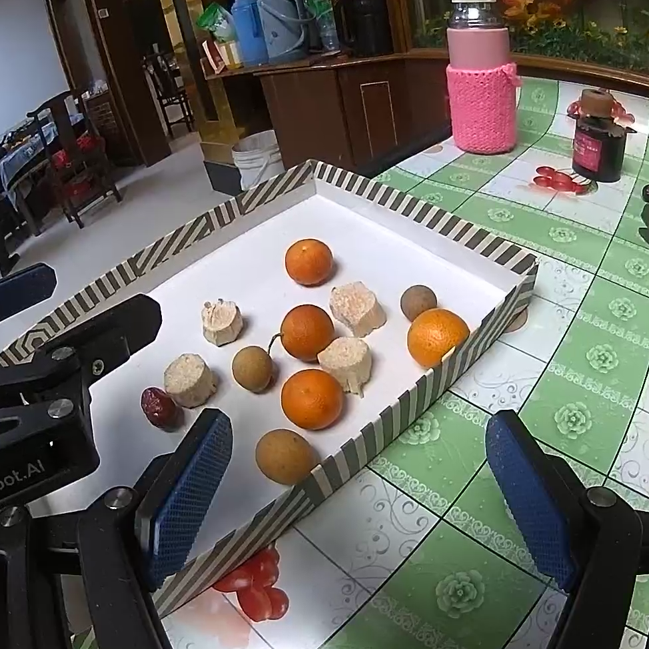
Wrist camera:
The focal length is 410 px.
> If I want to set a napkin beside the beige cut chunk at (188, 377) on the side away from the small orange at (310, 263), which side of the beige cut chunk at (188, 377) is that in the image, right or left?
Left.
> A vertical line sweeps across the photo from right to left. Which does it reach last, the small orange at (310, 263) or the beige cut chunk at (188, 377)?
The beige cut chunk.
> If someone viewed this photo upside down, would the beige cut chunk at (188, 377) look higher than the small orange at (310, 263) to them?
Yes.
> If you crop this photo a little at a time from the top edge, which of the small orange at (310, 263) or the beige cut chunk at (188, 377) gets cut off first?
The small orange.
